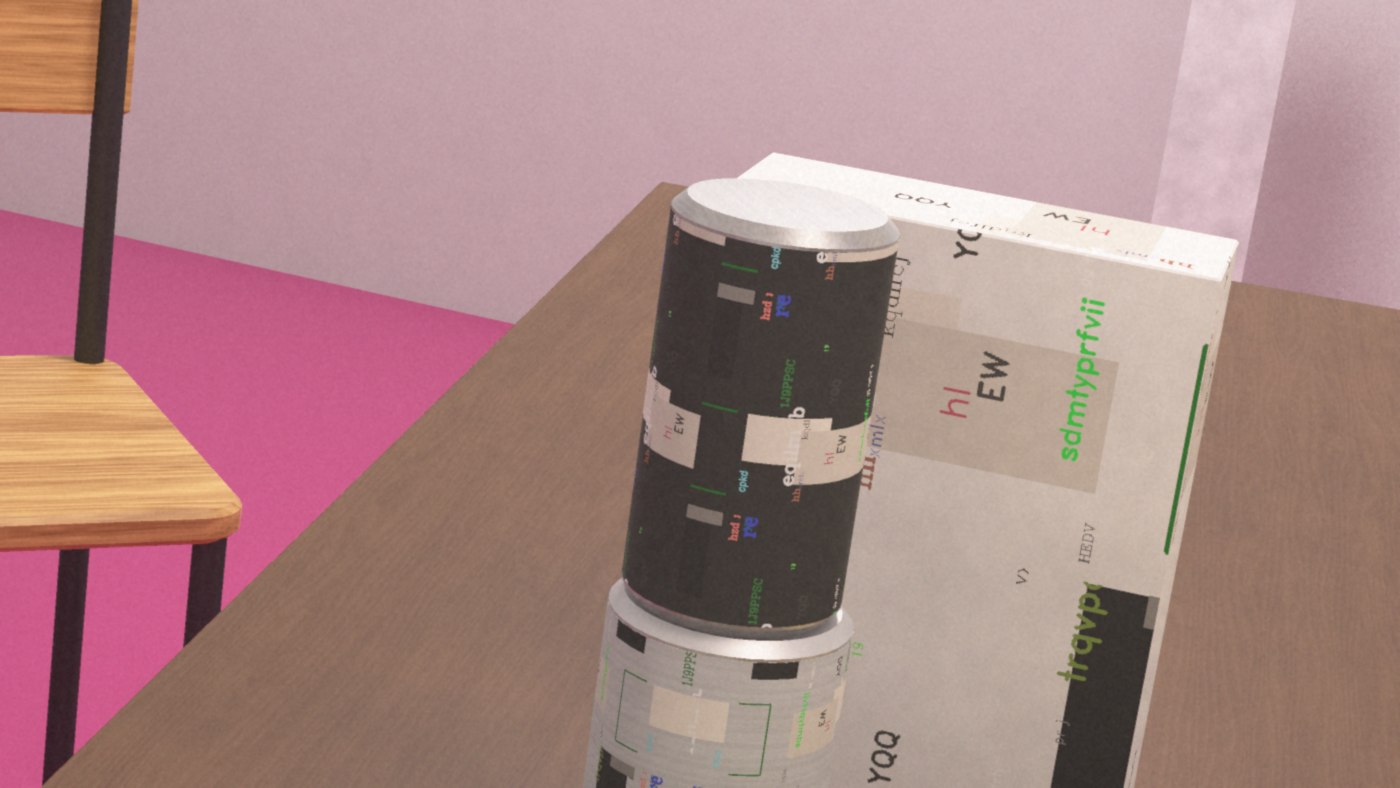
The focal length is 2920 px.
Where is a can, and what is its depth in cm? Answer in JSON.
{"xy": [758, 405], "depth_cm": 81.8}
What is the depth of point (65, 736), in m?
2.791
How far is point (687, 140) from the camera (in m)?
4.517
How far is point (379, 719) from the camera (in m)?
1.023
